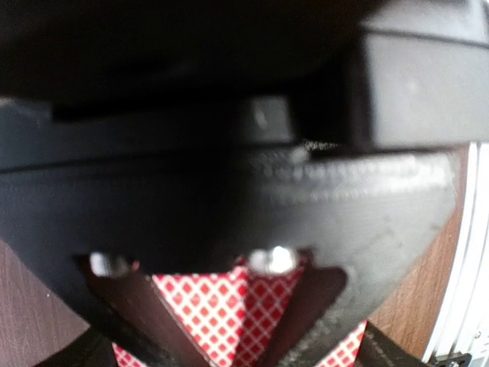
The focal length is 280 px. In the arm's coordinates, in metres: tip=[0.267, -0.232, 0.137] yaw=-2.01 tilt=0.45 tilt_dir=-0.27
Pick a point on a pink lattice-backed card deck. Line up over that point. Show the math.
Pink lattice-backed card deck: at (230, 311)
Spot straight below the gripper: (247, 244)
Gap right in the image ≈ 0.001 m
Gap up in the image ≈ 0.014 m, after correcting for the viewing angle (in raw pixels, the point is below the landing spot)
Image right, in the arm's axes = (cos(yaw), sin(yaw)) = (cos(-2.01), sin(-2.01)) = (-0.425, -0.905)
Image up, in the arm's axes = (-sin(yaw), cos(yaw)) = (0.905, -0.425)
Move = gap right · image right + gap up · image up = 0.001 · (-0.425, -0.905) + 0.014 · (0.905, -0.425) = (0.012, -0.007) m
New position = tip + move = (0.267, -0.232) + (0.012, -0.007) = (0.279, -0.239) m
Distance to move = √(0.012² + (-0.007)²) = 0.014 m
Lined up before the move (within 0.02 m)? 0.014 < 0.02, so yes
